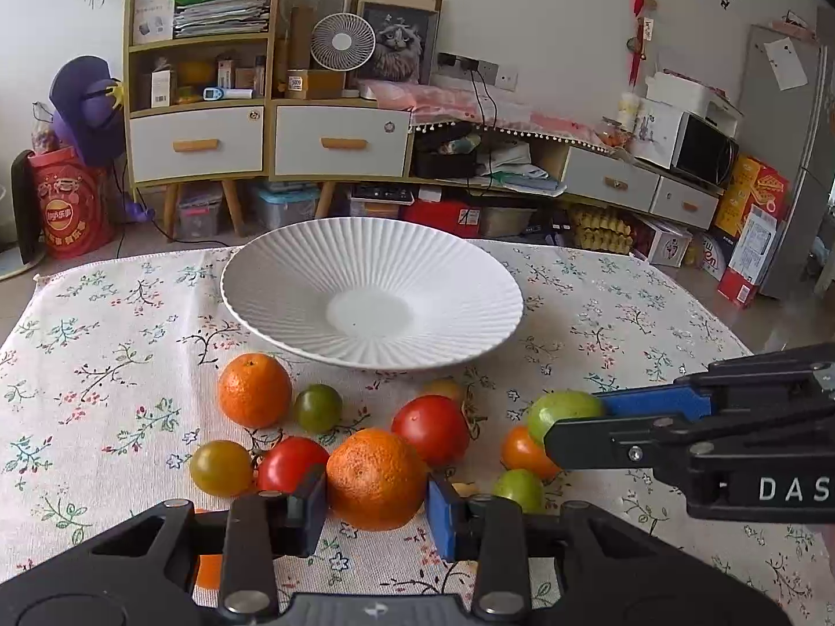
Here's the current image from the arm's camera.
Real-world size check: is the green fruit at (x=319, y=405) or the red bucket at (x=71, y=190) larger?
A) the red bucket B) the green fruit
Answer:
A
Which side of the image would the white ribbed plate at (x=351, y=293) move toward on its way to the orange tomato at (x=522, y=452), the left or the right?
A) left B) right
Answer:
B
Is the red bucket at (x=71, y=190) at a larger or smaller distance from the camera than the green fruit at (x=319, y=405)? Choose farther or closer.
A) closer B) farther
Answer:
B
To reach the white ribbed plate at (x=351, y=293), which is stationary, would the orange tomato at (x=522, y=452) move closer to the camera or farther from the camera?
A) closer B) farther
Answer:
B
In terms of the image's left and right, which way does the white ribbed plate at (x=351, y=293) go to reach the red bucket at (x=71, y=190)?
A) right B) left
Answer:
B
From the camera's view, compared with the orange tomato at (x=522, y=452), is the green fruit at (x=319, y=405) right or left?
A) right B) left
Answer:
B
